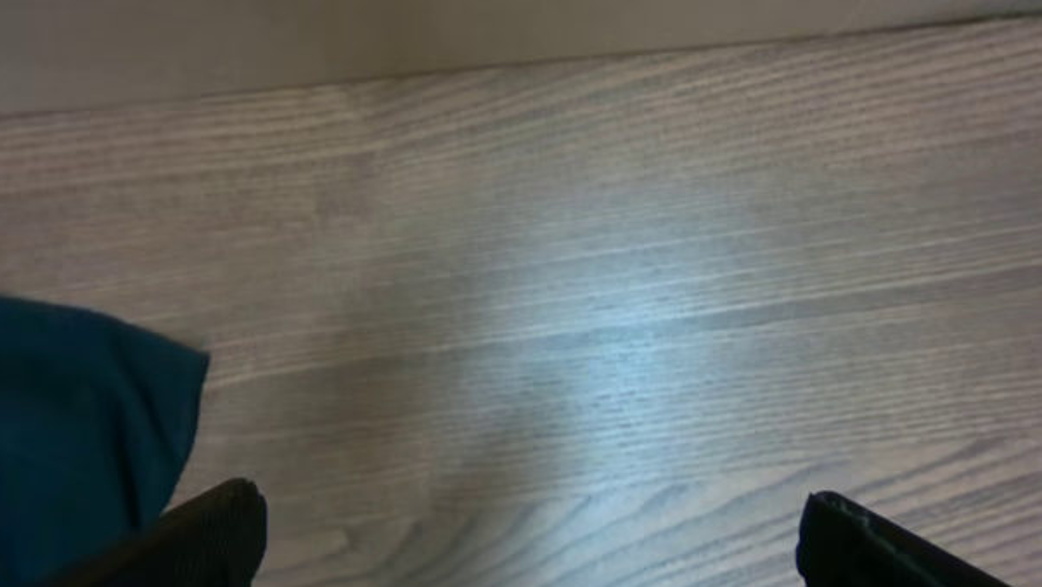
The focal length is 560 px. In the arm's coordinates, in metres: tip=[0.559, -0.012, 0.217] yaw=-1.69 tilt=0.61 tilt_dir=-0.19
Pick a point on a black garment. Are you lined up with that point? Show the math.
Black garment: pixel (89, 383)
Where the gripper would land if lowered straight down: (510, 432)
Gap right in the picture ~ -0.222 m
Gap up in the picture ~ 0.023 m
Picture right, in the arm's axes = (cos(yaw), sin(yaw)) = (cos(-1.69), sin(-1.69)) = (-0.119, -0.993)
Picture up, in the arm's axes = (-sin(yaw), cos(yaw)) = (0.993, -0.119)
Move = gap right * picture right + gap up * picture up = -0.222 * (-0.119, -0.993) + 0.023 * (0.993, -0.119) = (0.049, 0.218) m
Target = tip + move = (0.559, -0.012) + (0.049, 0.218) = (0.608, 0.206) m
Distance to move = sqrt(0.049**2 + 0.218**2) = 0.223 m
Lined up (within 0.02 m)? 0.223 >= 0.02, so no
